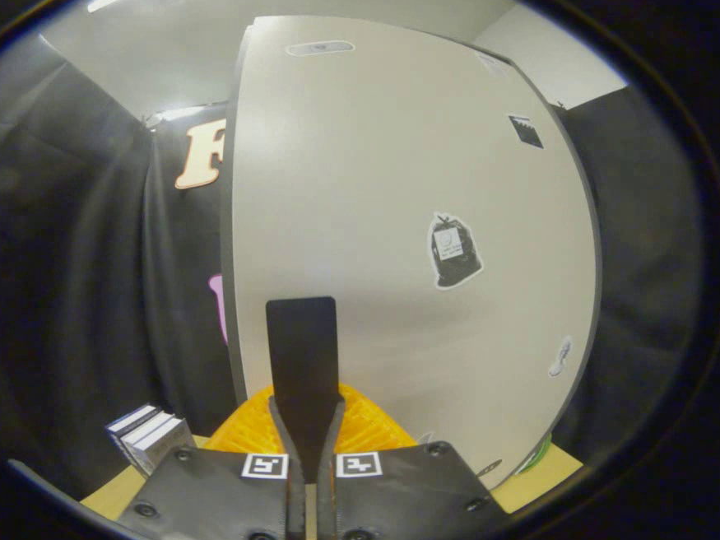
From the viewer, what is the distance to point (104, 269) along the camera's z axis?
49.5cm

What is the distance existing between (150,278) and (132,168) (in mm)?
445

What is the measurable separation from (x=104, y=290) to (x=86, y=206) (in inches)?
11.13

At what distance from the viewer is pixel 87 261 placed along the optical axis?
0.43m

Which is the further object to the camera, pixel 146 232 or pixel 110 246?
pixel 146 232

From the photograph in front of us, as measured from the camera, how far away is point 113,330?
494 millimetres

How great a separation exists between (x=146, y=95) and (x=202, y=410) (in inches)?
99.06

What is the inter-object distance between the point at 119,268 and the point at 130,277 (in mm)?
50

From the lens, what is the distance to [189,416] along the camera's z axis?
598 millimetres

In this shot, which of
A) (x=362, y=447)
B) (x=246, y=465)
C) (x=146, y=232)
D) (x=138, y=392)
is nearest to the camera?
(x=246, y=465)

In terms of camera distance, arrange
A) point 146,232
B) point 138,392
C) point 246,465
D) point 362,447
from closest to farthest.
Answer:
point 246,465
point 362,447
point 138,392
point 146,232

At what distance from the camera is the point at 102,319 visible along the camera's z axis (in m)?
0.47

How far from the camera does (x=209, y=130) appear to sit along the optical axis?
71.4 centimetres

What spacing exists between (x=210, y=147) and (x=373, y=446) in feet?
3.15

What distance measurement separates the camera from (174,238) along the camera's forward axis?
26.07 inches

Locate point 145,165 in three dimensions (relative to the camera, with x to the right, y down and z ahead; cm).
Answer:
(-72.6, -43.3, 65.1)

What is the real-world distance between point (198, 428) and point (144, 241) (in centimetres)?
71.7

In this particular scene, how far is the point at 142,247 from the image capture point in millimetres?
637

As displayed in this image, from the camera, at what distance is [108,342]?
1.537 ft

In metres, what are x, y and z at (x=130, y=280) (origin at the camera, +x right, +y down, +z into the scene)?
(-0.670, 0.034, 0.585)

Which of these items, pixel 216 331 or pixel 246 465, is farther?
pixel 216 331

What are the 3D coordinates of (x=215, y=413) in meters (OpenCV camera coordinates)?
(-0.416, 0.509, 0.621)
